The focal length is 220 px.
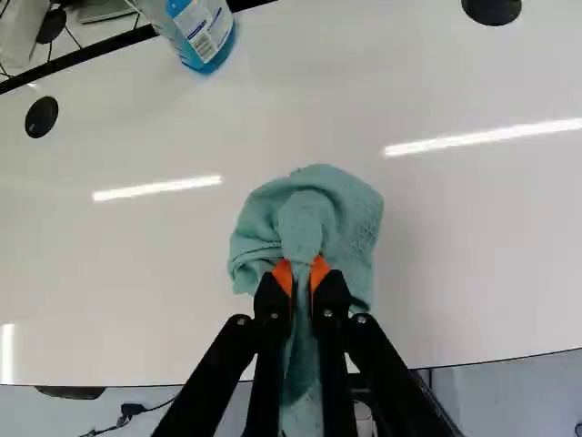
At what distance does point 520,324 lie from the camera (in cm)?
26.2

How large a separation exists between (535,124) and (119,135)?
2.118 feet

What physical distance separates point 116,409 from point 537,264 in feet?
5.902

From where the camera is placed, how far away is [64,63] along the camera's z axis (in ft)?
1.340

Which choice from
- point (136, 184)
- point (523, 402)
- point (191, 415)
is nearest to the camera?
point (191, 415)

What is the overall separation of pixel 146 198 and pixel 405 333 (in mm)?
436

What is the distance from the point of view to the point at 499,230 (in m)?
0.278

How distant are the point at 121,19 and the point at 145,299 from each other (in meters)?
0.525

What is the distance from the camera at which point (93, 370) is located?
1.056ft

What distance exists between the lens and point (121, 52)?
15.58 inches

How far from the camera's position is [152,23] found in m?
0.283

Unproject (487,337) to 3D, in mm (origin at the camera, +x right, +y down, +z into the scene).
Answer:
(236, 138, 265)

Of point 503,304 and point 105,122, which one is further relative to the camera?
point 105,122

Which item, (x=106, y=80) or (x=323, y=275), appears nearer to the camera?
(x=323, y=275)

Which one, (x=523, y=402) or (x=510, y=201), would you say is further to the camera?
(x=523, y=402)

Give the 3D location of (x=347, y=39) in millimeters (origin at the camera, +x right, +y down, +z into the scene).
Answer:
(77, -295, 337)

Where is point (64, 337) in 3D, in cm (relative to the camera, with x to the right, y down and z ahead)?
(-37.7, 17.7, 33.4)

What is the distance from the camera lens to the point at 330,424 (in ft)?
0.254

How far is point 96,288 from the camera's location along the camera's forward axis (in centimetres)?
33.9

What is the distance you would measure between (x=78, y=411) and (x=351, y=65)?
2.015 m

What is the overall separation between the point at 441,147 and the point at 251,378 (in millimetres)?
406

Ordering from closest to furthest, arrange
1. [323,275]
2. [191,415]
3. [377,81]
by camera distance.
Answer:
[191,415], [323,275], [377,81]

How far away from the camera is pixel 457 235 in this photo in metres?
0.284
